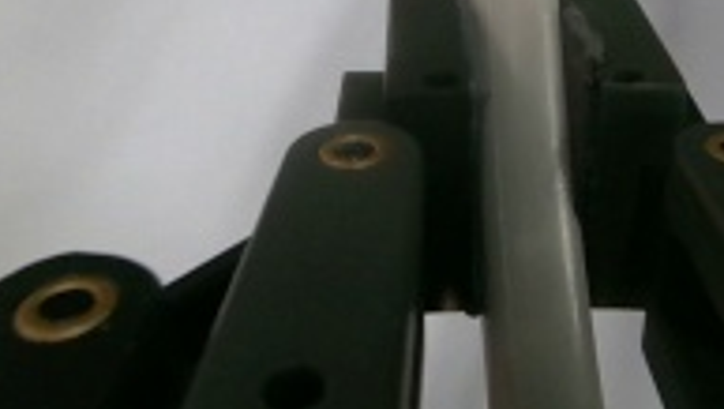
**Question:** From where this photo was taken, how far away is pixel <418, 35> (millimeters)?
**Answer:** 96

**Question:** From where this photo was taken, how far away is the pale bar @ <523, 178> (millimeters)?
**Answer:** 85

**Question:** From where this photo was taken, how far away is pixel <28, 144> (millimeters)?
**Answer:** 281

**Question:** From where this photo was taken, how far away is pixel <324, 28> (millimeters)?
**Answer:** 297

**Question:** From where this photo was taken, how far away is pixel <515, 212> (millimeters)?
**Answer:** 84

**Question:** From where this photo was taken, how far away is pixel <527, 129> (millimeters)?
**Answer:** 87

